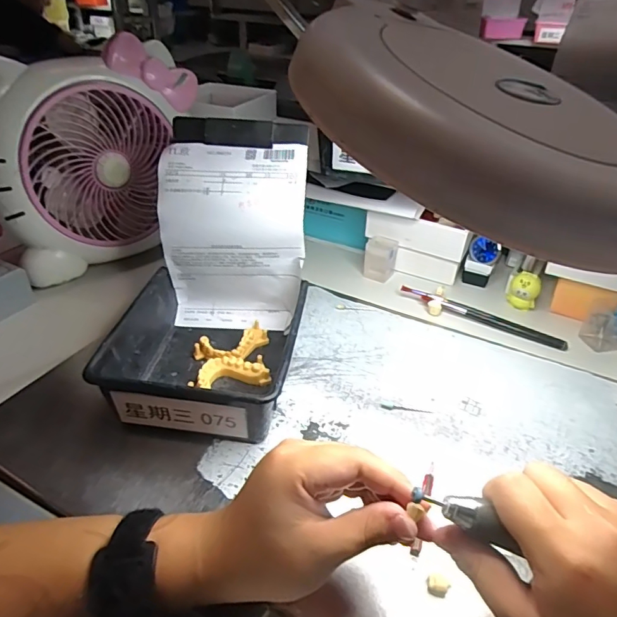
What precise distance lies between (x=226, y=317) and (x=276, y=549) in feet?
1.053

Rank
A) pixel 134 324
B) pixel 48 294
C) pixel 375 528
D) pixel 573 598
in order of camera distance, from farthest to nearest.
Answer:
pixel 48 294
pixel 134 324
pixel 375 528
pixel 573 598

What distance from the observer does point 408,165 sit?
0.616 feet

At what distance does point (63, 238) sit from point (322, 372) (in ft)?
1.202

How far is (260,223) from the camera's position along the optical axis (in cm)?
47.2

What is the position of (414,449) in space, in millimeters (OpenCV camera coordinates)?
(91, 121, 403)

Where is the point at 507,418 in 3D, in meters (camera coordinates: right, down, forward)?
(0.185, 0.102, 0.433)

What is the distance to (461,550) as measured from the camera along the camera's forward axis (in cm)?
24.8

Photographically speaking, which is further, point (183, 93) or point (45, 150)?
point (183, 93)

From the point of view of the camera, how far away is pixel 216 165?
47.4 cm

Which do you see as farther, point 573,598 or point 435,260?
point 435,260

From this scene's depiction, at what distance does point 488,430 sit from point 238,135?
1.215ft

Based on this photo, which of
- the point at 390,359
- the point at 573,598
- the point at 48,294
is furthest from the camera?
the point at 48,294

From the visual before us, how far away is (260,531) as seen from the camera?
251 mm

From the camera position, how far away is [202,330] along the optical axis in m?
0.527

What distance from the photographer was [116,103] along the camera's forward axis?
1.851ft

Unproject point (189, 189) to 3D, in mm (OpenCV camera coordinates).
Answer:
(-121, -121, 475)

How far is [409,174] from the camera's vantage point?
188 mm

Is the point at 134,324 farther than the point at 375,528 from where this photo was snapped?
Yes

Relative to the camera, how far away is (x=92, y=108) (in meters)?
0.563

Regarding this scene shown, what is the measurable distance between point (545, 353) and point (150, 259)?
1.657 ft

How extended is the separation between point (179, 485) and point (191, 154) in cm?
31.9

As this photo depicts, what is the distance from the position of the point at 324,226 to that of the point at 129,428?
41.7 cm
